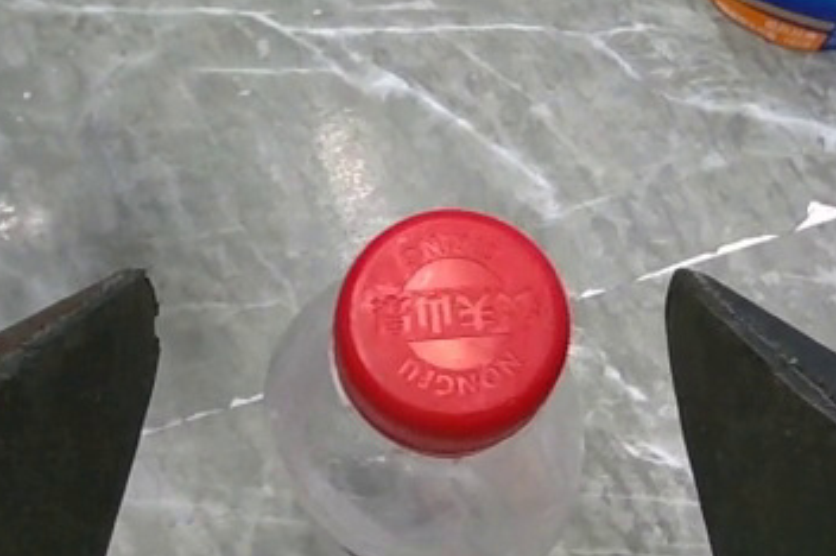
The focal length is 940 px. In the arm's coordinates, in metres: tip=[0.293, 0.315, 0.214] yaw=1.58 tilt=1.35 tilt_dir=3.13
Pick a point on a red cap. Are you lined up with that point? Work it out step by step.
Red cap: at (452, 324)
Spot straight below the gripper: (407, 293)
Offset right in the picture ≈ 0.006 m
Offset up in the picture ≈ -0.013 m
Picture right, in the arm's axes = (cos(yaw), sin(yaw)) = (cos(1.58), sin(1.58)) = (-0.009, 1.000)
Picture up, in the arm's axes = (-sin(yaw), cos(yaw)) = (-1.000, -0.009)
Move = offset right · picture right + offset up · picture up = 0.006 · (-0.009, 1.000) + (-0.013) · (-1.000, -0.009) = (0.013, 0.006) m
Target = tip + move = (0.293, 0.315) + (0.013, 0.006) = (0.306, 0.321) m
Length of the move = √(0.013² + 0.006²) = 0.014 m
Lined up (within 0.02 m)? 0.014 < 0.02, so yes
